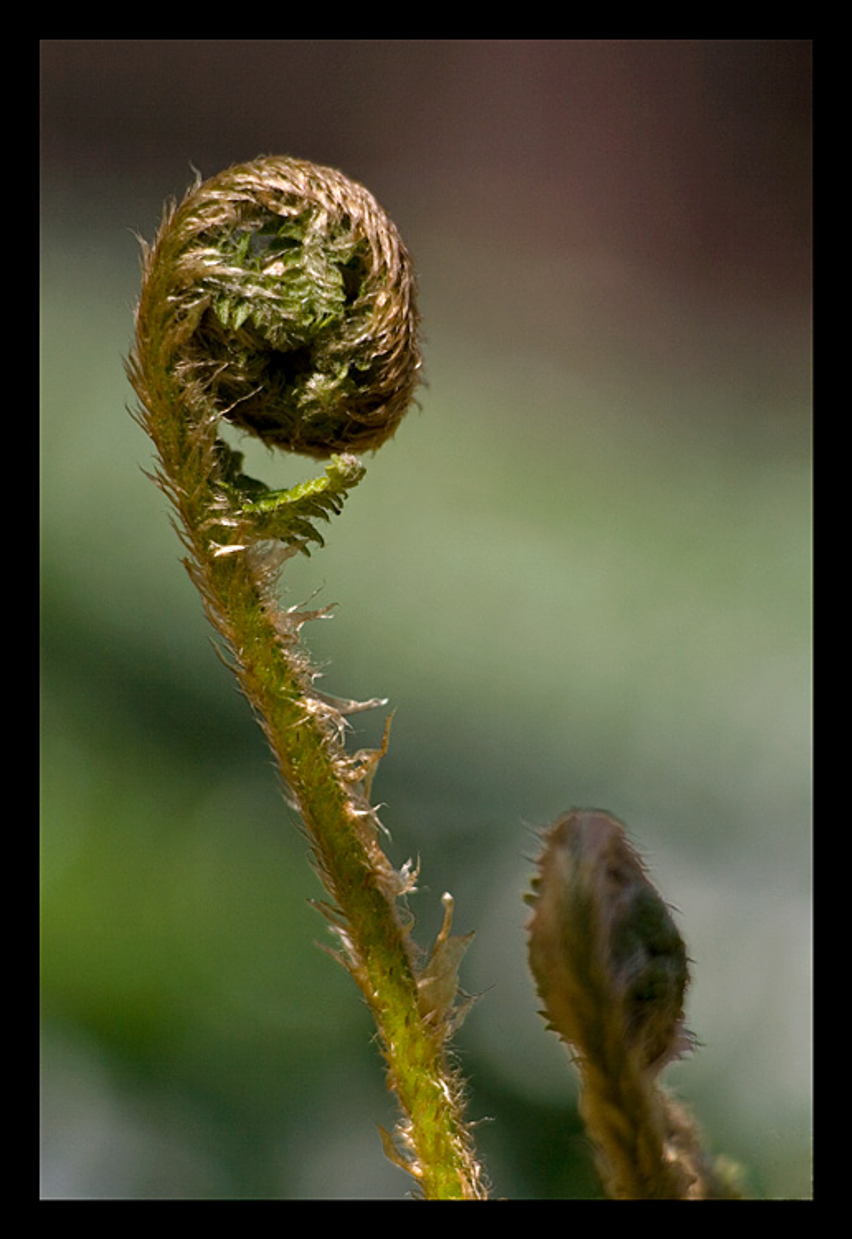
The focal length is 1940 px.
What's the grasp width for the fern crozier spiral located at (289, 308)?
3 cm
